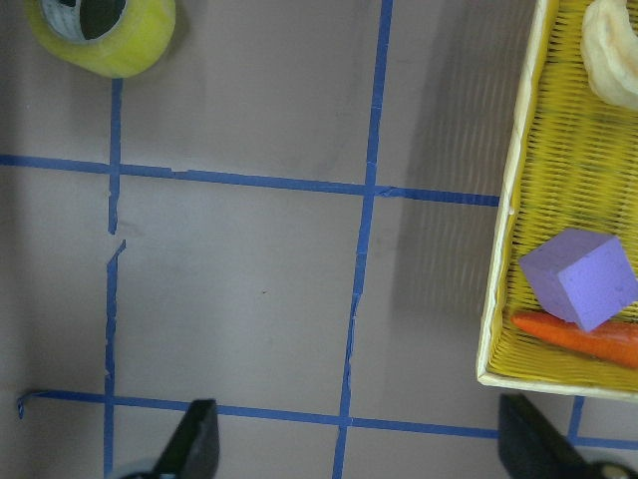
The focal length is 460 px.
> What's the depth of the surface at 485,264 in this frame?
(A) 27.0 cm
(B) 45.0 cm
B
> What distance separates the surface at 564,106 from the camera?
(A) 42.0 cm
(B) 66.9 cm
A
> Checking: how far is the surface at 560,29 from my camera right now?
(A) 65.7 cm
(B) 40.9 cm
B
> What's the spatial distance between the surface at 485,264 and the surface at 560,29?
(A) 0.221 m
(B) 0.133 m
A
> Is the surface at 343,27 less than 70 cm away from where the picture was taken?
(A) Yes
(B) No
A
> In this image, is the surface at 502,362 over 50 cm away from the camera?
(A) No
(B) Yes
A
